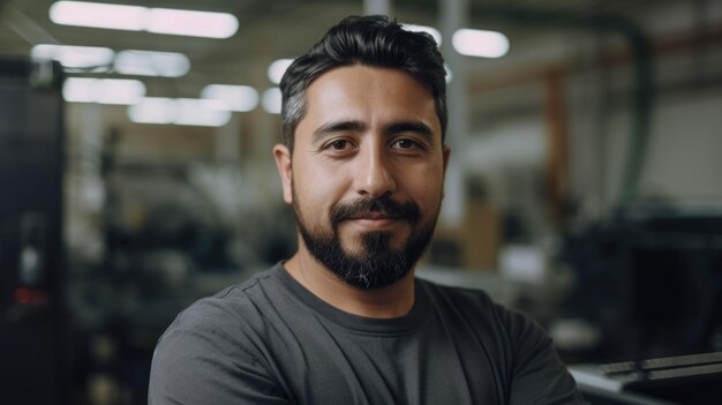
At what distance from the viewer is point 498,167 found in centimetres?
958

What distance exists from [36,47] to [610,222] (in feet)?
11.8

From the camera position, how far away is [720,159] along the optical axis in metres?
6.24

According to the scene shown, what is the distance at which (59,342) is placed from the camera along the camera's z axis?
2686 millimetres

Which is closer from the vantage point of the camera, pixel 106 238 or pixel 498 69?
pixel 106 238

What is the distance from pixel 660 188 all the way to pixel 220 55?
5.22 metres

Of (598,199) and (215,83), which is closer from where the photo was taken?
(598,199)

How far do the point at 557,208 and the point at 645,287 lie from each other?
16.6 feet

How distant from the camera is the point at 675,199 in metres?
6.13

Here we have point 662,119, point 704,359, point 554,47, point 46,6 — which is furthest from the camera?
point 554,47

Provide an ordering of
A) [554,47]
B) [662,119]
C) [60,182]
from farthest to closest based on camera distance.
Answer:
[554,47]
[662,119]
[60,182]

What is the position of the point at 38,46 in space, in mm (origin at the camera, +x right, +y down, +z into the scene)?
(-1999, -966, 4234)

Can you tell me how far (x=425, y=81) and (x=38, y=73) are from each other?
203 centimetres

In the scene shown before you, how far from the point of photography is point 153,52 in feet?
24.8

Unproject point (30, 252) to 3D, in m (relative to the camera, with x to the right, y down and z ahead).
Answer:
(-1.26, 0.19, 2.61)

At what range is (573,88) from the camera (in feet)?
25.9

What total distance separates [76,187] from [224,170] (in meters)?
3.30

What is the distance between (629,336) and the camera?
272 centimetres

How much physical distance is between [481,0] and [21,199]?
15.3 ft

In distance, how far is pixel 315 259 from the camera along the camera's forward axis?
1.05 m

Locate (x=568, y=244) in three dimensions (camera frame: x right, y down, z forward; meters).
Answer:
(0.96, 0.19, 3.16)

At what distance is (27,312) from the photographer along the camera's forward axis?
263cm
